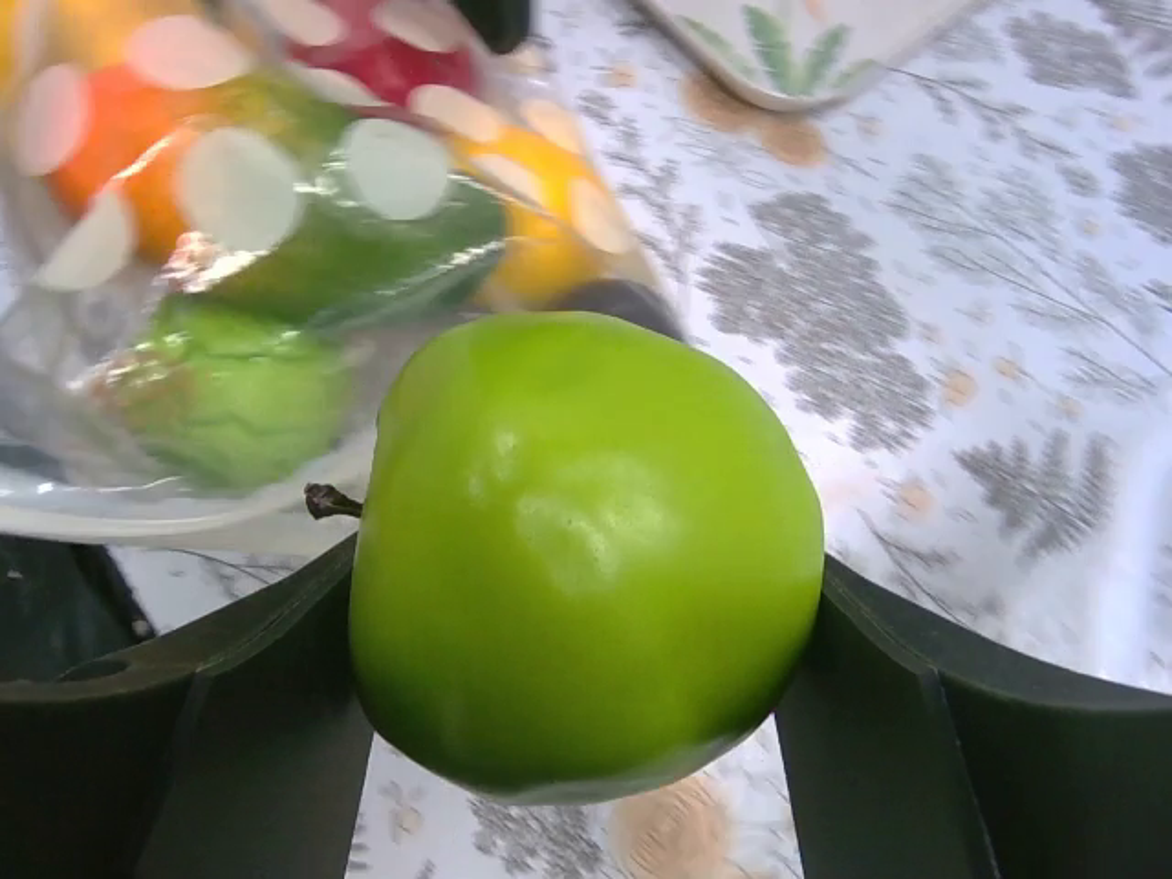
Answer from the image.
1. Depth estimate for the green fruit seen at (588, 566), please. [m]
~0.086m
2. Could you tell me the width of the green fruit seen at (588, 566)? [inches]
~2.6in
